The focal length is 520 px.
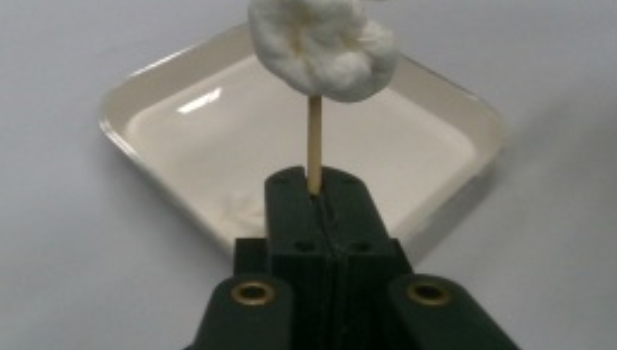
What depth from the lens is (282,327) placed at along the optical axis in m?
0.07

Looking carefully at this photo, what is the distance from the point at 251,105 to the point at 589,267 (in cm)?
16.9

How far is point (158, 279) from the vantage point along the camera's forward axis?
0.636 ft

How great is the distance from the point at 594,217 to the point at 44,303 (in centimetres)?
23.5

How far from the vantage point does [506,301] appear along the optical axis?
0.683 feet

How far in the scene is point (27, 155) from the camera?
0.23m

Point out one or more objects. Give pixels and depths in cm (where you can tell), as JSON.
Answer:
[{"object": "tray", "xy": [453, 110], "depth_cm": 27.1}, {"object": "wooden skewer", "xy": [313, 139]}]

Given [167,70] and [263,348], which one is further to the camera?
[167,70]

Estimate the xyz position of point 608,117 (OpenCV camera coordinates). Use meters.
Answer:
(0.162, -0.031, 0.297)

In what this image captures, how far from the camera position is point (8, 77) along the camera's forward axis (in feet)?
0.87

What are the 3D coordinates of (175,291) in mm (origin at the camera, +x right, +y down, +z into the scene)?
(-51, 44, 192)

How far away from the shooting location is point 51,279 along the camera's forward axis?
18.8 cm

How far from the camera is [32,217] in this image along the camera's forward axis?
0.20 m

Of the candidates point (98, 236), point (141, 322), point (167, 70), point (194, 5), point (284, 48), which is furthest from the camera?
point (194, 5)

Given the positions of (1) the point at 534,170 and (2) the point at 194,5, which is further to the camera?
(2) the point at 194,5

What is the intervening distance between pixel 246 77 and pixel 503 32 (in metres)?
0.18

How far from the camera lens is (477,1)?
0.38 metres

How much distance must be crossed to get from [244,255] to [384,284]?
24 mm
